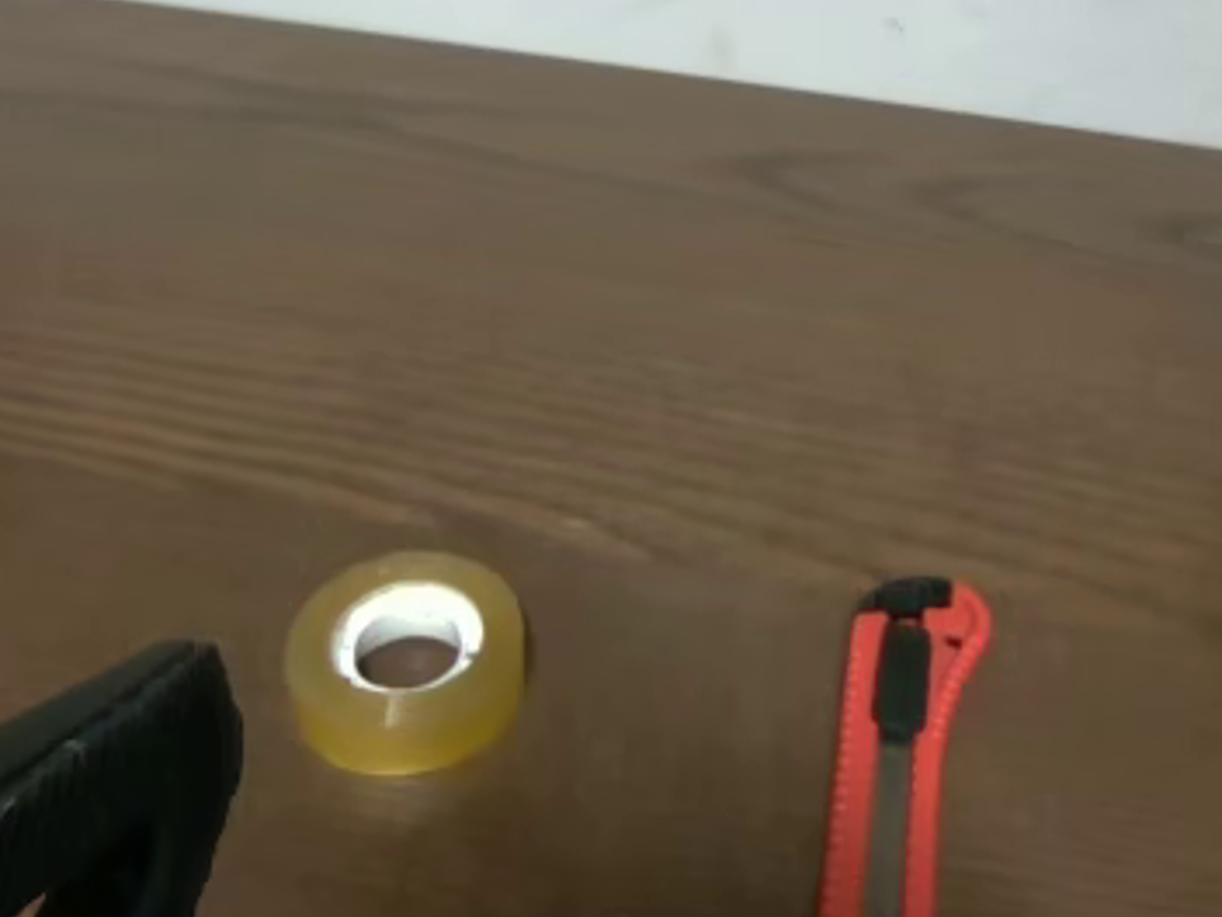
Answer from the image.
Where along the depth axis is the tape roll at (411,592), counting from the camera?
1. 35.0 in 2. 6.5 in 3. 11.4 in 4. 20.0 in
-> 3.
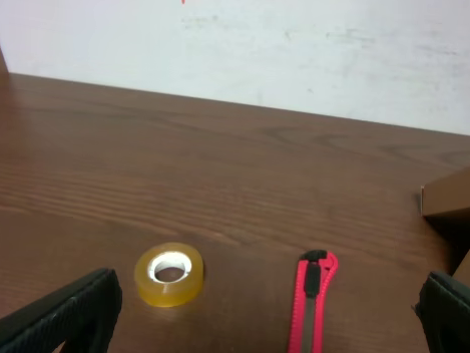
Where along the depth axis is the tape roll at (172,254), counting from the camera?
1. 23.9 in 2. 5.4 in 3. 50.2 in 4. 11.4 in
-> 4.
